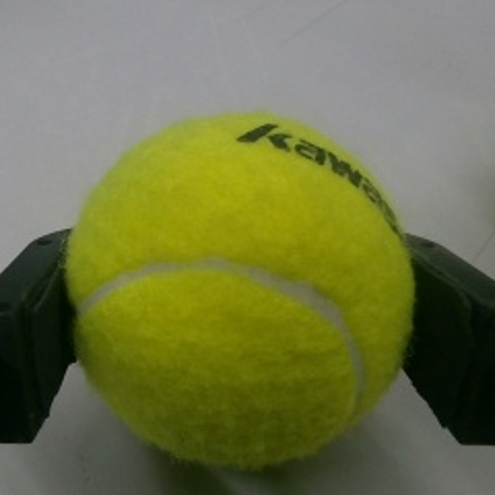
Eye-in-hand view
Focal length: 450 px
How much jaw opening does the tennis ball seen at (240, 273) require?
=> 5cm
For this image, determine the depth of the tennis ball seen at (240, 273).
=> 5cm
